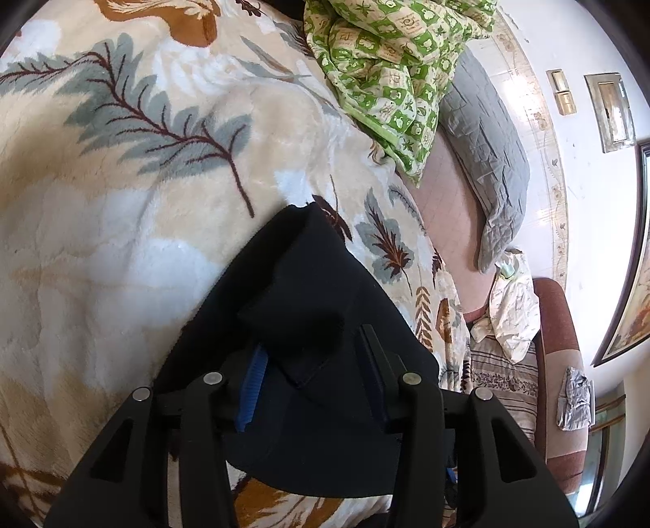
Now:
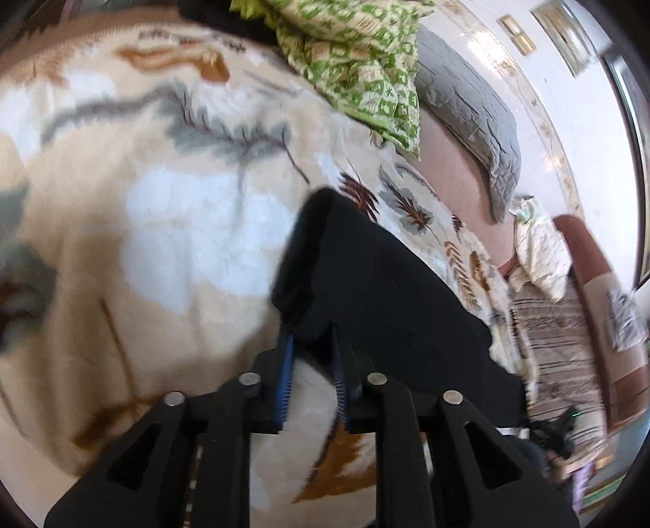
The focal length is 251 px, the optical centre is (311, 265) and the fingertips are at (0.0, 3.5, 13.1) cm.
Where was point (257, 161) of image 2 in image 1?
[177, 178]
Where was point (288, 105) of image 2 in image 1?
[265, 94]
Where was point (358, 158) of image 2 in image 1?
[347, 174]
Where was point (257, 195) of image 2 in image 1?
[157, 240]
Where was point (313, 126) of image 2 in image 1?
[289, 132]
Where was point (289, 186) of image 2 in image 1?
[220, 222]
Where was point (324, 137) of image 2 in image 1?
[301, 149]
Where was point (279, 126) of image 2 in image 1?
[234, 124]
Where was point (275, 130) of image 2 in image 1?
[225, 130]
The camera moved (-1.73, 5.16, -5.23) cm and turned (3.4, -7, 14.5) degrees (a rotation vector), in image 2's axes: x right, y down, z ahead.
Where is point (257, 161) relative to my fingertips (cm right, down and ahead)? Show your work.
Match in image 1: (177, 178)
Lens distortion: large, but it mostly cancels out here
With the camera's turn undone = (177, 178) rotated by (-3.4, 7, -14.5) degrees = (201, 228)
Disparity in y = 228 - 161 = 67 px
Pixels from centre = 228 - 265 = -37 px
Depth = (focal length · move down - pixels from centre · move ahead) / disparity = (251 · 5.16 - (-37) · (-5.23)) / 67 = (1295.16 - 193.51) / 67 = 1101.65 / 67 = 16.4 cm
Right of the camera ≈ -3.9 cm
Down from the camera ≈ -7.4 cm
From the fingertips = (right, down, depth) - fingertips = (-3.9, -7.4, 16.4) - (0.0, 3.5, 13.1) = (-3.9, -10.9, 3.3) cm
If I closed now, would that point be between the fingertips? no
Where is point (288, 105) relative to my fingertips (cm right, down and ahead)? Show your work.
Match in image 1: (265, 94)
Lens distortion: too large to triangulate
Depth ≈ 18.9 cm
Right of the camera ≈ -2.1 cm
Down from the camera ≈ -14.2 cm
From the fingertips = (right, down, depth) - fingertips = (-2.1, -14.2, 18.9) - (0.0, 3.5, 13.1) = (-2.1, -17.7, 5.8) cm
If I closed now, would that point be between the fingertips? no
